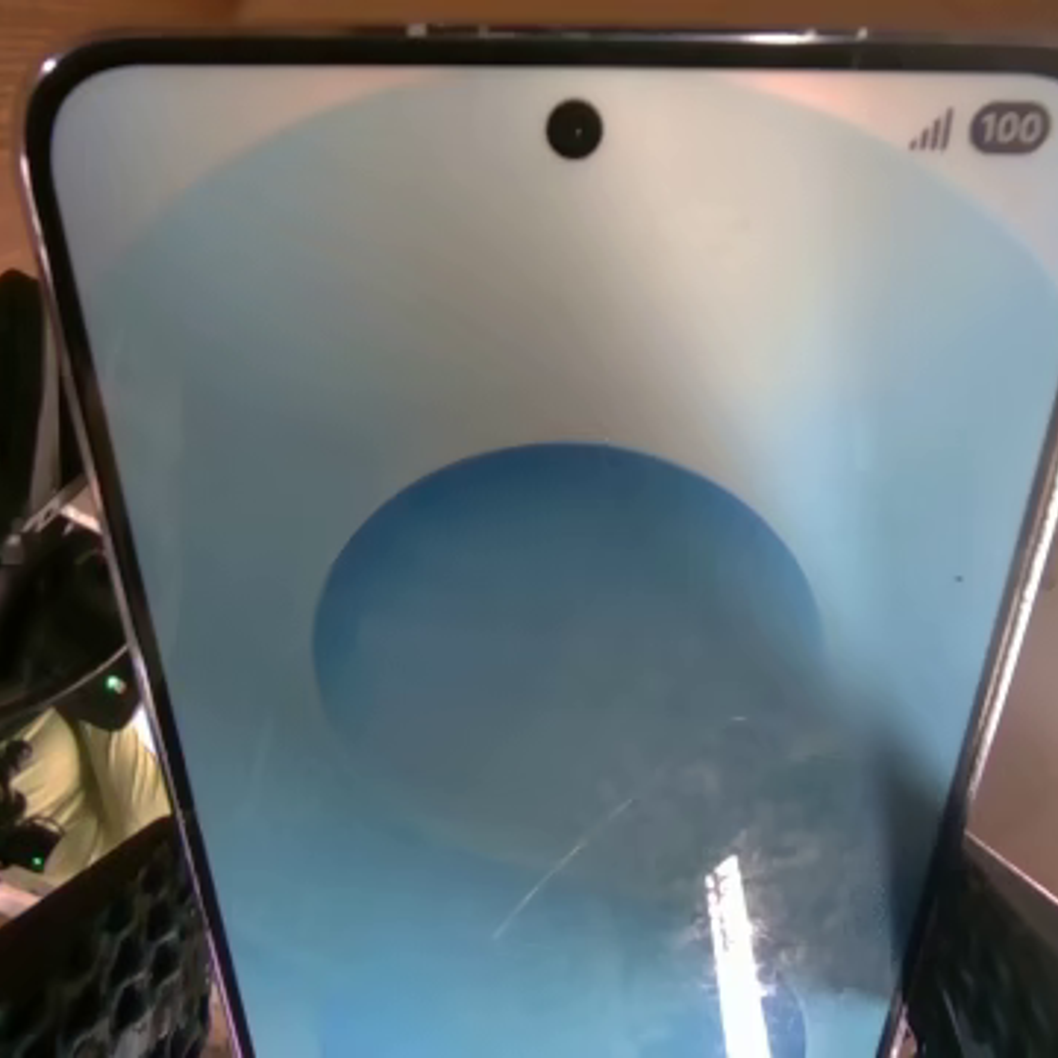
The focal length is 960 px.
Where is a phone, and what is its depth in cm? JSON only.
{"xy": [583, 324], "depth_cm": 6.6}
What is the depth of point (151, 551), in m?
0.074
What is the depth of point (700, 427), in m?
0.068
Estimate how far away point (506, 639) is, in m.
0.077
